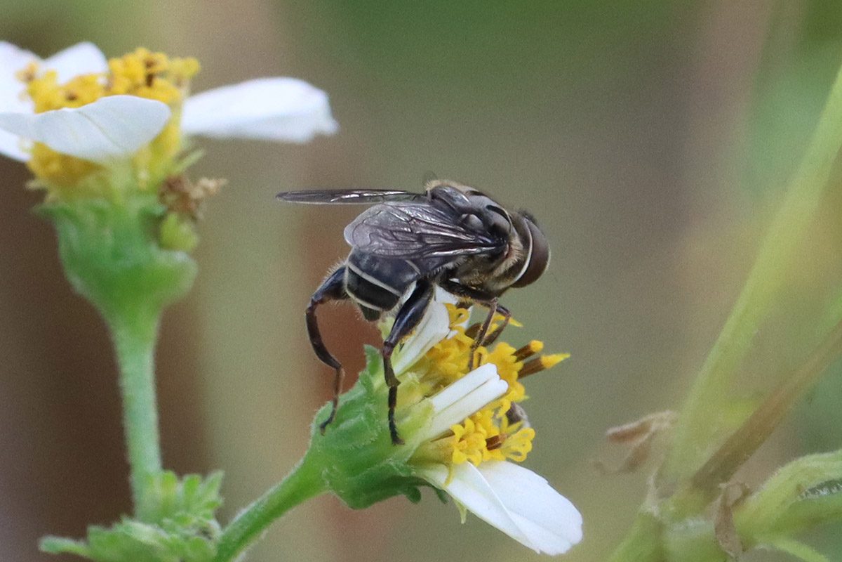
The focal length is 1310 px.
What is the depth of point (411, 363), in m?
0.06
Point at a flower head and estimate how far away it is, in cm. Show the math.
Location: (452, 431)
Edges: (366, 371), (581, 527)
Span in pixels = sqrt((581 - 366)^2 + (527 - 371)^2) = 266 px
Real span: about 1.2 cm
Depth = focal length * real span / span in pixels = 1310 * 1.2 / 266 = 5.9 cm
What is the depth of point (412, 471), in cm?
5.8
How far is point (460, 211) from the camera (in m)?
0.06
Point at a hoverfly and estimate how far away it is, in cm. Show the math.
Location: (424, 261)
Edges: (306, 314), (533, 218)
Span in pixels = sqrt((533 - 306)^2 + (314 - 218)^2) = 246 px
Real span: about 1.2 cm
Depth = focal length * real span / span in pixels = 1310 * 1.2 / 246 = 6.4 cm
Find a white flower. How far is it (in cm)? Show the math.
Location: (491, 478)
Edges: (415, 334), (549, 553)
Span in pixels = sqrt((549 - 415)^2 + (553 - 334)^2) = 257 px
Real span: about 1.1 cm
Depth = focal length * real span / span in pixels = 1310 * 1.1 / 257 = 5.6 cm
